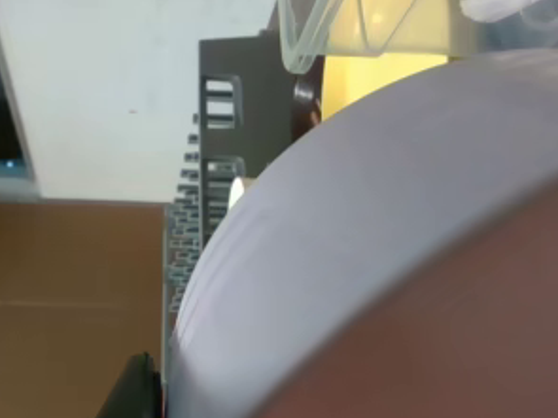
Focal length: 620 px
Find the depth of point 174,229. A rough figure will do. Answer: 106 centimeters.
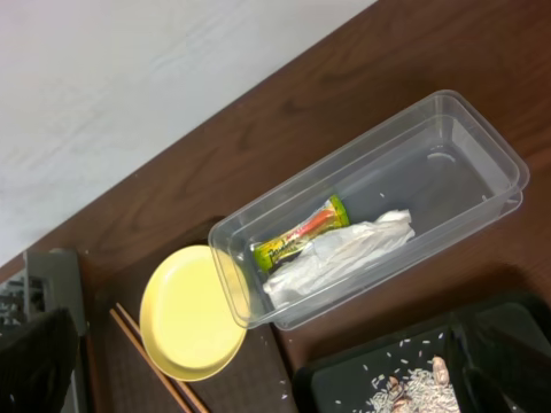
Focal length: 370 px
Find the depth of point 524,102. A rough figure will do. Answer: 45 centimeters.
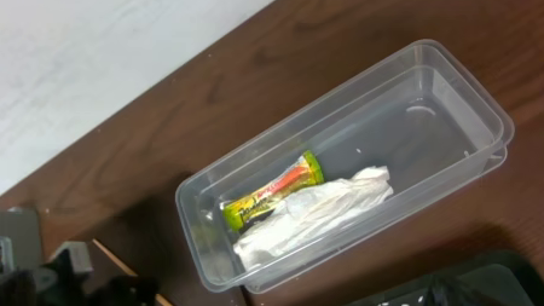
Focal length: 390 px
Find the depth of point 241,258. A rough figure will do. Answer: 47 centimeters.
